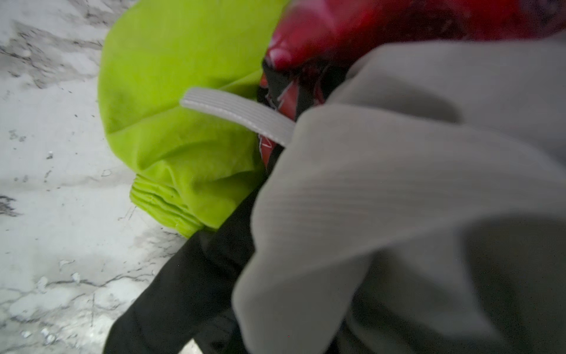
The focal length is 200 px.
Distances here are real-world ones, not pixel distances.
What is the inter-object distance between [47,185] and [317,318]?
7.25 inches

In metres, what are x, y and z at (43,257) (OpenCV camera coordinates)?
(-0.151, 0.052, 0.128)

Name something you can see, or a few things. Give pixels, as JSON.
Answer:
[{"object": "grey garment", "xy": [398, 183]}, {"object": "cloth", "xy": [183, 291]}]

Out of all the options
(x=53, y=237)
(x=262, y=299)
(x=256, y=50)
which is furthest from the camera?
(x=53, y=237)

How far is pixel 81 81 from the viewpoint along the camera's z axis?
140 millimetres

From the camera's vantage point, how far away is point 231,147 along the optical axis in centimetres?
9.0

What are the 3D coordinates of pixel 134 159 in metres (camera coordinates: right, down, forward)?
(-0.058, -0.004, 0.080)

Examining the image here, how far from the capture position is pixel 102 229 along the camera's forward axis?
136mm

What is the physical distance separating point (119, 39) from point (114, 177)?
8.5 cm

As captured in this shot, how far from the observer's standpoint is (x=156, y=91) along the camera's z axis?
0.093 m

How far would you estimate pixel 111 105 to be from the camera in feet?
0.309

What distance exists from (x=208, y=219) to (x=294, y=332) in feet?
0.178

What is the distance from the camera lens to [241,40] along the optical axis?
0.091m

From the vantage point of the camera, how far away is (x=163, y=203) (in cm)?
10.2

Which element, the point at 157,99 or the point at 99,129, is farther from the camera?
the point at 99,129

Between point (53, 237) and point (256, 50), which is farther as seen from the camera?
point (53, 237)

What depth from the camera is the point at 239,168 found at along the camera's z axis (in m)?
0.091

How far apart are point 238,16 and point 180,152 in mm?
63
